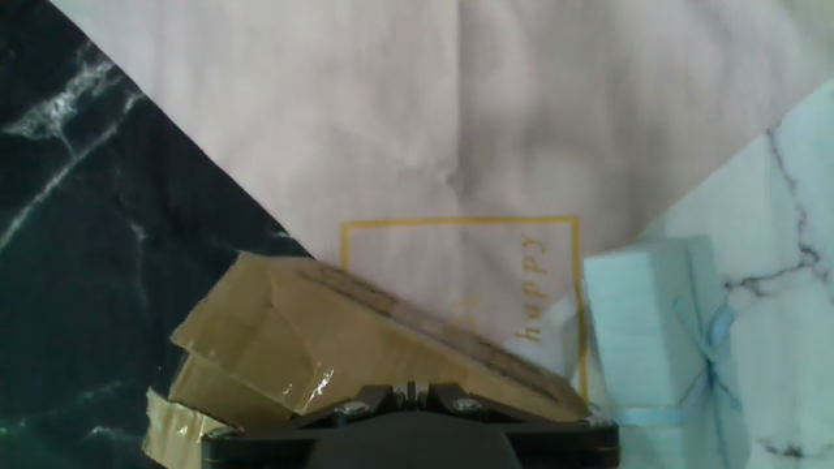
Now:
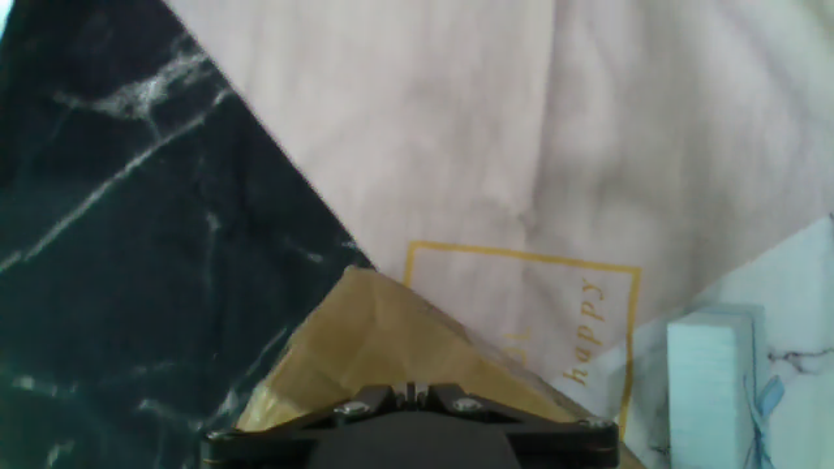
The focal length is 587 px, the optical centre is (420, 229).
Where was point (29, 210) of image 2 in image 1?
out of view
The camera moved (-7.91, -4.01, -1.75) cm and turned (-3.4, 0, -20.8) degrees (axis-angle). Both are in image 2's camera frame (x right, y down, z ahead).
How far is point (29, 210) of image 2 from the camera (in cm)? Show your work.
Match in image 1: out of view, so can't triangulate
Depth ≈ 45.7 cm
